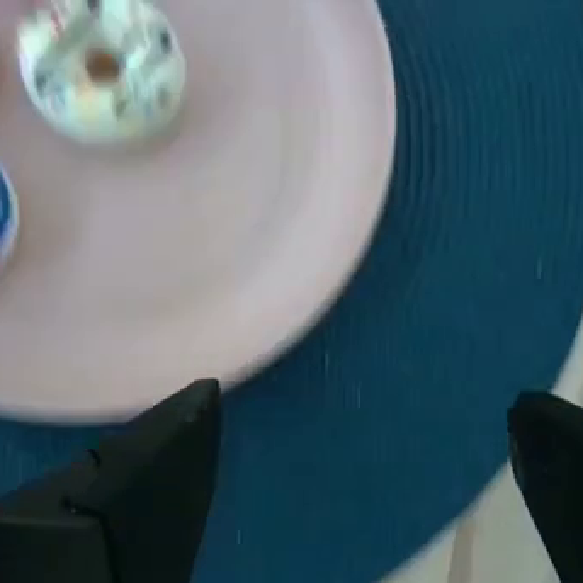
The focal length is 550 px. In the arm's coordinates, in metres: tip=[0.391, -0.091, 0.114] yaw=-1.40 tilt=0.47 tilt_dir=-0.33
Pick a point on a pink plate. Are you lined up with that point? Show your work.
Pink plate: pixel (198, 255)
Going straight down, the gripper lands at: (287, 379)
Error right in the picture ≈ -0.033 m
Error up in the picture ≈ 0.043 m
Picture right, in the arm's axes = (cos(yaw), sin(yaw)) = (cos(-1.40), sin(-1.40)) = (0.170, -0.985)
Picture up, in the arm's axes = (-sin(yaw), cos(yaw)) = (0.985, 0.170)
Move = error right × picture right + error up × picture up = -0.033 × (0.170, -0.985) + 0.043 × (0.985, 0.170) = (0.037, 0.040) m
New position = tip + move = (0.391, -0.091) + (0.037, 0.040) = (0.428, -0.051) m
Length of the move = √(0.037² + 0.040²) = 0.054 m
Lined up (within 0.02 m)? 0.054 ≥ 0.02, so no
